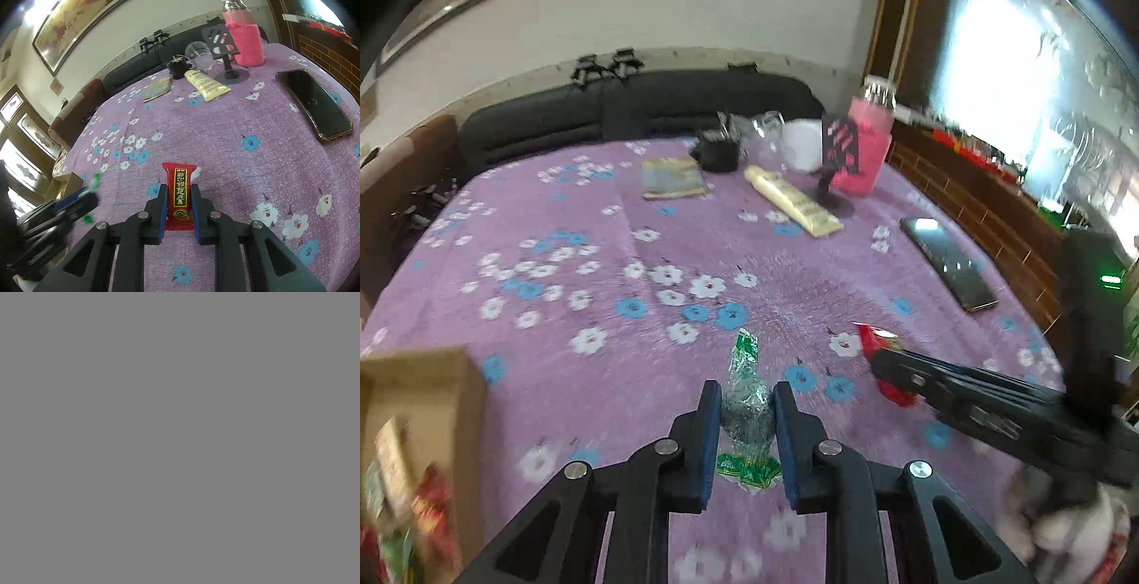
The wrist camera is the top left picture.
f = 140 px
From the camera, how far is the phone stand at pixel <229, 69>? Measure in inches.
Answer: 10.4 in
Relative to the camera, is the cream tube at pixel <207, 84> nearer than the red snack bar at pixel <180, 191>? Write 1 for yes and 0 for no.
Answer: 0
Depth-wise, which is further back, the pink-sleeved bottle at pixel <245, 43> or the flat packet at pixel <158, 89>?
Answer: the flat packet
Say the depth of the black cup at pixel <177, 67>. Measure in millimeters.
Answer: 336 mm
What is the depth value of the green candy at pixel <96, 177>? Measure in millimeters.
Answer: 248 mm
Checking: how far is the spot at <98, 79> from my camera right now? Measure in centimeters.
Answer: 146.6 cm
